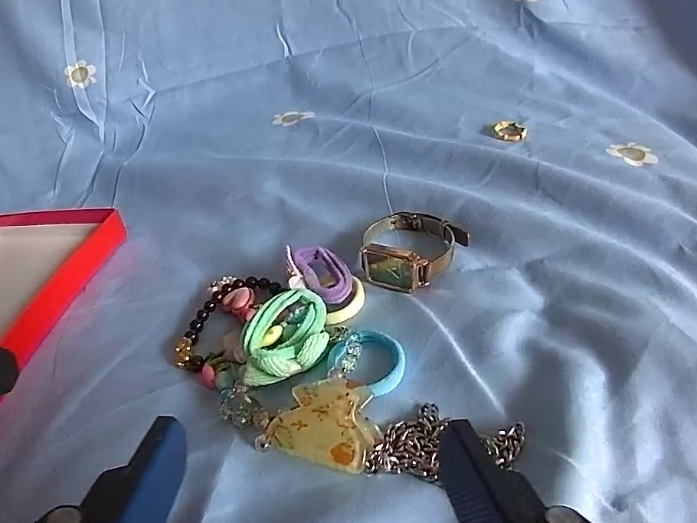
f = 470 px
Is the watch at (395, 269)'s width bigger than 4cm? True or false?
true
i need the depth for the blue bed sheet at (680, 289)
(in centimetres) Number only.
19.4
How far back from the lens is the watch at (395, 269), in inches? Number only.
10.0
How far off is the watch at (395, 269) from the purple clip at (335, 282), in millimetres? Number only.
34
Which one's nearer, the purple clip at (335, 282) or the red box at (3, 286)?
purple clip
